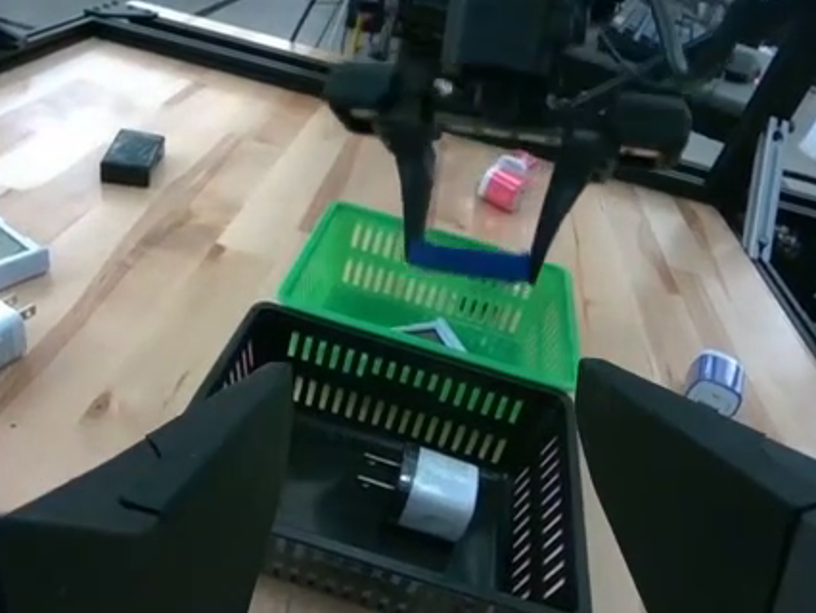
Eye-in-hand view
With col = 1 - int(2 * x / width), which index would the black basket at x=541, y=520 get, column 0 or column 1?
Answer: column 0
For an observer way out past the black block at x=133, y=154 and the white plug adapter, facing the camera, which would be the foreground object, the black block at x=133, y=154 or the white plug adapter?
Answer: the black block
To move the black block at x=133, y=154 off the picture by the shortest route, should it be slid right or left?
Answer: left
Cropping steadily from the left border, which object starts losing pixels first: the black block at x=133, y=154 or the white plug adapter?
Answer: the black block
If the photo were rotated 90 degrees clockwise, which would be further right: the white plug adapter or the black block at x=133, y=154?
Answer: the black block
